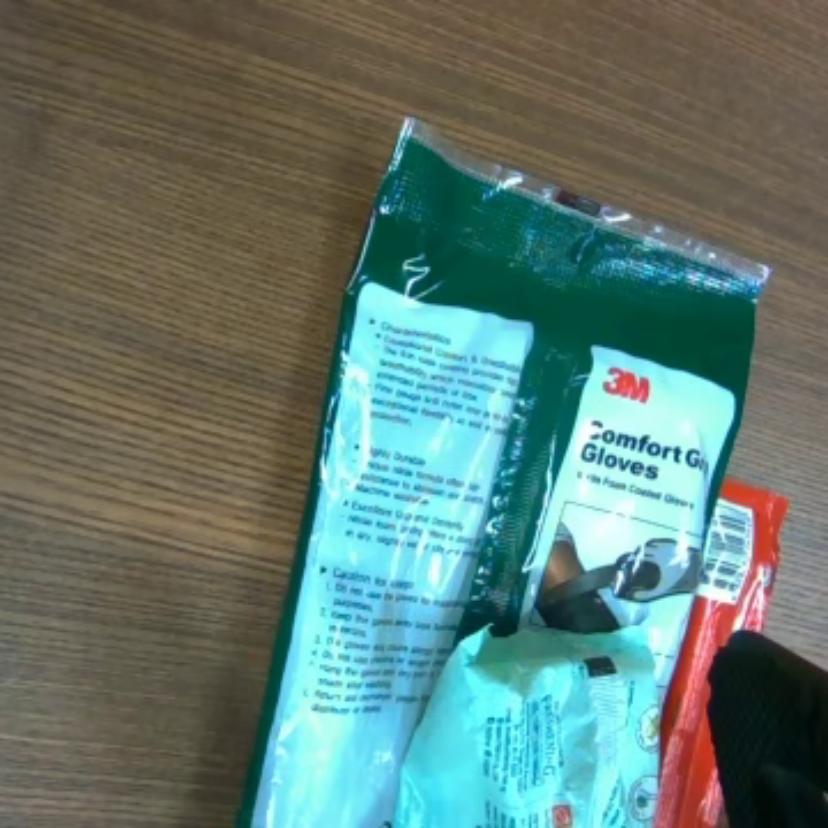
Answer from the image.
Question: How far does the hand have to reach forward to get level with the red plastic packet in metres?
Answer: 0.12

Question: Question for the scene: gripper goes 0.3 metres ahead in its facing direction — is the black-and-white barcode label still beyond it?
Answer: No

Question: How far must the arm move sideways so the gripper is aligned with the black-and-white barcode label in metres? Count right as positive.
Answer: +0.13

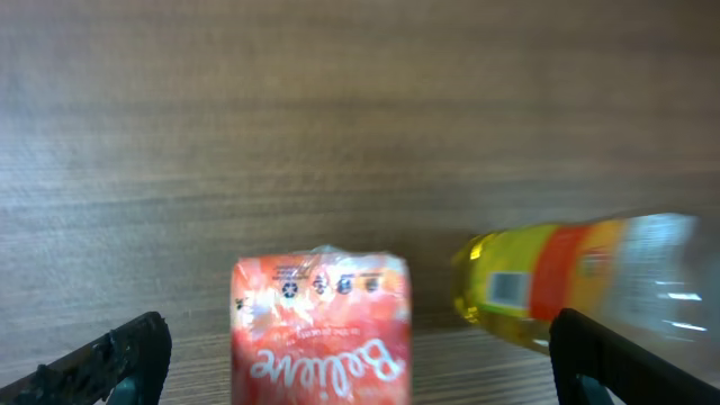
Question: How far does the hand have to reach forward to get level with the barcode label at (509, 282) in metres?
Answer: 0.07

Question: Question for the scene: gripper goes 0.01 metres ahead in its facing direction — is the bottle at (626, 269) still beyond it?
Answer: Yes

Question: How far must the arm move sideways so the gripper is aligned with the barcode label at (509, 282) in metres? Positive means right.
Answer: +0.07

